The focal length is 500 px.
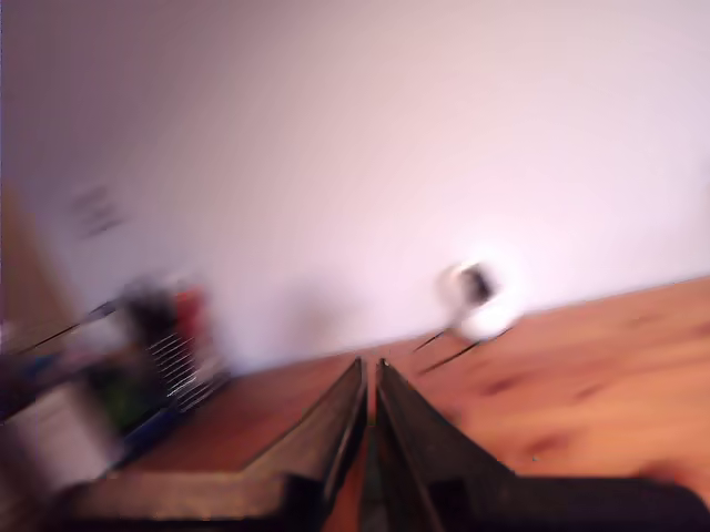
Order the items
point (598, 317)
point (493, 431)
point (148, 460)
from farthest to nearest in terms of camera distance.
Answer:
point (148, 460) → point (598, 317) → point (493, 431)

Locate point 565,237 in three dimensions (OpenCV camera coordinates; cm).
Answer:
(30.1, -4.2, 75.1)

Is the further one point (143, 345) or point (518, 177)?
point (143, 345)

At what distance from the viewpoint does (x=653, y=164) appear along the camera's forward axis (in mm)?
683

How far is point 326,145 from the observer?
82.4 centimetres

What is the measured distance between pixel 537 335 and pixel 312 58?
1.760ft

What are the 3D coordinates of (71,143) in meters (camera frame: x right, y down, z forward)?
(-0.561, -0.237, 0.981)

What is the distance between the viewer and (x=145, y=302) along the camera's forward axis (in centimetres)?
98.4

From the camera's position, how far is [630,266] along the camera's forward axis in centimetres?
73.5

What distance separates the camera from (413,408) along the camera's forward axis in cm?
10.0

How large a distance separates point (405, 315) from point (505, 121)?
35.7cm

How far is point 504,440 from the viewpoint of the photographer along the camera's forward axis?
51.9 centimetres

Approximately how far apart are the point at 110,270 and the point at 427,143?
28.64 inches

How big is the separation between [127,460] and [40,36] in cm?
77.3

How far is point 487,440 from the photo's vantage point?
0.530 meters

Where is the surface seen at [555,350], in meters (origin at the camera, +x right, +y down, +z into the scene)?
(0.251, 0.111, 0.659)

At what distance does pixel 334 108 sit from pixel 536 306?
44.8cm

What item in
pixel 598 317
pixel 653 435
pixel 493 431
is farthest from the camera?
pixel 598 317

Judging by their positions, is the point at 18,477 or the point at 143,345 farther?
the point at 143,345

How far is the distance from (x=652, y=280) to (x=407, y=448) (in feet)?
2.511

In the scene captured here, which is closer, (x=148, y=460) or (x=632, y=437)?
(x=632, y=437)

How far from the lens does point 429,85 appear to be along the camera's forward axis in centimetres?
74.3

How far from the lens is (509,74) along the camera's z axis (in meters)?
0.705
